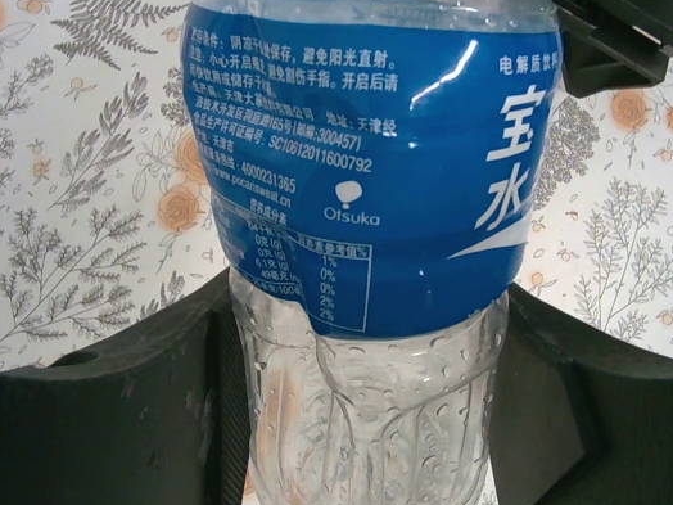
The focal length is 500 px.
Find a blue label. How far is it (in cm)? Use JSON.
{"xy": [371, 152], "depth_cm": 6.3}
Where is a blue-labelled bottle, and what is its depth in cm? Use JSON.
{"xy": [371, 49], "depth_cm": 5.9}
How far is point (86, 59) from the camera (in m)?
0.353
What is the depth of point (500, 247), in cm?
7.7
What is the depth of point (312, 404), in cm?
9.3
